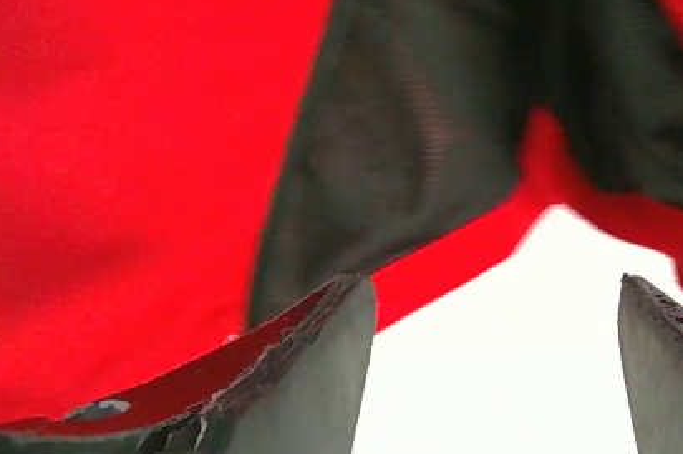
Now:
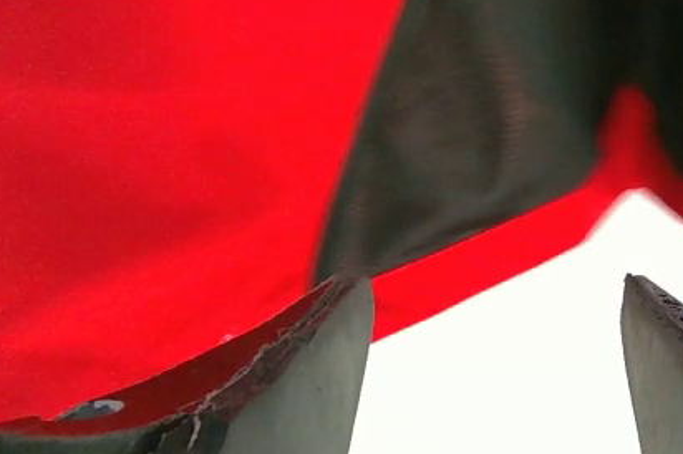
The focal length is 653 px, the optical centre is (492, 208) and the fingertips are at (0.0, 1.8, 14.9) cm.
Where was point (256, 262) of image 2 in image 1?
[191, 292]
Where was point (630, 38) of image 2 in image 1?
[539, 64]
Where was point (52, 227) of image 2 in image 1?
out of view
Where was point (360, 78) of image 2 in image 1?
[284, 111]
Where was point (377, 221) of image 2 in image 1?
[308, 248]
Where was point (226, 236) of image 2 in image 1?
[159, 267]
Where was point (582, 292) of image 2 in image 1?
[515, 304]
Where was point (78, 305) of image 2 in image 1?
[14, 341]
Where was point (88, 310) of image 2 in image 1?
[25, 345]
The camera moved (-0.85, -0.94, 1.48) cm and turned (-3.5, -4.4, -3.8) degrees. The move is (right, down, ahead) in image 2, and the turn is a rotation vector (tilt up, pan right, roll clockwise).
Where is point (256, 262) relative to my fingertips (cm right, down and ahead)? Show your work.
Match in image 1: (191, 292)
Lens distortion: small
With the camera's turn undone = (191, 292) rotated by (3.5, 4.4, 3.8) degrees = (248, 232)
Shift in y = 232 − 262 = -30 px
Pixels from centre = 232 − 208 = 24 px
Depth = (focal length × move down − pixels from centre × move ahead) ÷ shift = (653 × (-0.94) − 24 × 1.48) ÷ (-30) = (-613.82 − 35.52) ÷ (-30) = -649.34 ÷ (-30) = 21.6 cm
Right of the camera = (x − centre x) × depth ÷ focal length = (256 − 492) × 21.6 ÷ 653 = -7.8 cm
Down from the camera = (y − centre y) × depth ÷ focal length = (262 − 208) × 21.6 ÷ 653 = 1.8 cm
From the fingertips = (right, down, depth) − fingertips = (-7.8, 1.8, 21.6) − (0.0, 1.8, 14.9) = (-7.8, 0.0, 6.7) cm
Is that point where the fingertips would close? no
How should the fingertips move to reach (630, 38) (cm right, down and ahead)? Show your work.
Match in image 1: (539, 64)
Lens distortion: small
With the camera's turn undone = (539, 64) rotated by (3.5, 4.4, 3.8) degrees = (602, 25)
Shift in x = 602 − 630 = -28 px
Pixels from centre = 602 − 492 = 110 px
Depth = (focal length × move right − pixels from centre × move ahead) ÷ shift = (653 × (-0.85) − 110 × 1.48) ÷ (-28) = (-555.05 − 162.8) ÷ (-28) = -717.85 ÷ (-28) = 25.6 cm
Right of the camera = (x − centre x) × depth ÷ focal length = (630 − 492) × 25.6 ÷ 653 = 5.4 cm
Down from the camera = (y − centre y) × depth ÷ focal length = (38 − 208) × 25.6 ÷ 653 = -6.7 cm
From the fingertips = (right, down, depth) − fingertips = (5.4, -6.7, 25.6) − (0.0, 1.8, 14.9) = (5.4, -8.5, 10.7) cm
Is that point where the fingertips would close? no
